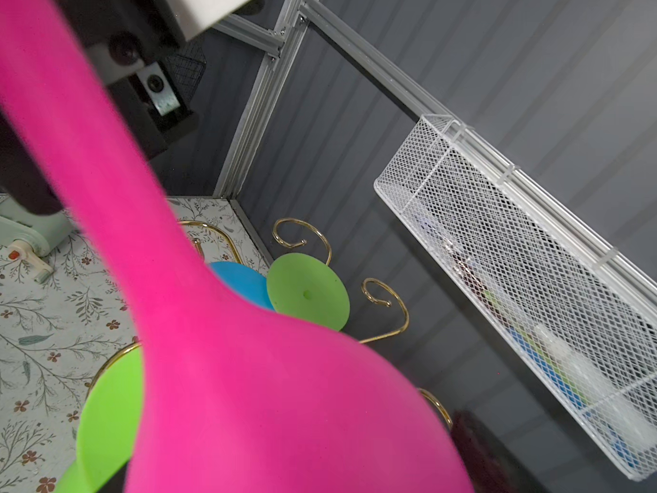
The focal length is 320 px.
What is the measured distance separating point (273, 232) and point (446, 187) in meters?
0.513

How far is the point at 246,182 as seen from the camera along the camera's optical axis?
88.1 cm

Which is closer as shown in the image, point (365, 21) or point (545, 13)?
point (545, 13)

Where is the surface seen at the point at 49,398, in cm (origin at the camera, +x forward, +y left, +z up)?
(39.8, 34.7, -17.7)

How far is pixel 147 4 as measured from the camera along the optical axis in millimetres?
90

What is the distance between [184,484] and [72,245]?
65.3 centimetres

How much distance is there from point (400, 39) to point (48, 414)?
2.327 ft

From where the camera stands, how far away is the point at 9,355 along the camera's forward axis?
40.5cm

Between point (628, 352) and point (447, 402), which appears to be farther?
point (447, 402)

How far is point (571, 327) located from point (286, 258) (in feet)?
1.027

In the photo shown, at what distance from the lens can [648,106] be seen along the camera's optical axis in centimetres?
34.8

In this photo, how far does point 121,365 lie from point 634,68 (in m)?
0.531

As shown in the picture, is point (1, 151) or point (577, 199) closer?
point (1, 151)

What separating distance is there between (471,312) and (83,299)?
602 millimetres

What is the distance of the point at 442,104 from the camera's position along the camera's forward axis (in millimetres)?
502

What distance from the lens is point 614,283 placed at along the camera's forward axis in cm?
36.1

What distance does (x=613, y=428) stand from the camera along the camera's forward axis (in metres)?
0.305

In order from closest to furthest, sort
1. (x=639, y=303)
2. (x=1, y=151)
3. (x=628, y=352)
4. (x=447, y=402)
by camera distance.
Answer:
(x=1, y=151) < (x=628, y=352) < (x=639, y=303) < (x=447, y=402)

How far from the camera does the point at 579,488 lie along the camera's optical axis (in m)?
0.423

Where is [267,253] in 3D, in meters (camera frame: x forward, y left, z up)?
(0.792, 0.152, -0.016)

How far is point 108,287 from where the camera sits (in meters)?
0.532

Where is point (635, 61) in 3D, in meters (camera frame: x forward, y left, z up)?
(0.352, -0.335, 0.189)

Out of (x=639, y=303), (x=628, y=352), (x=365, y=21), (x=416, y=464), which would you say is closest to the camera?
(x=416, y=464)
